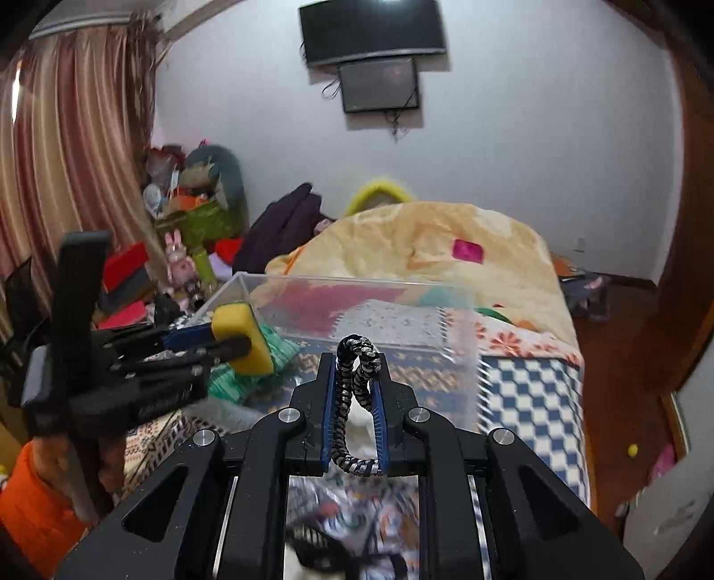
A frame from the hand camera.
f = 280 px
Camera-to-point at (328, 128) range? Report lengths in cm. 133.6
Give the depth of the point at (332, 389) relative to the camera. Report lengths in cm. 9.1
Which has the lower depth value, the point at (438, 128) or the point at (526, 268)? point at (526, 268)
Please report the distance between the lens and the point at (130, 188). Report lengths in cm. 127.5
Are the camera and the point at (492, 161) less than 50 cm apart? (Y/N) N
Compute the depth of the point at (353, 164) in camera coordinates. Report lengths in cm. 142.8
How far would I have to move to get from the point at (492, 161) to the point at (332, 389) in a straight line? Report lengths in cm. 153.2
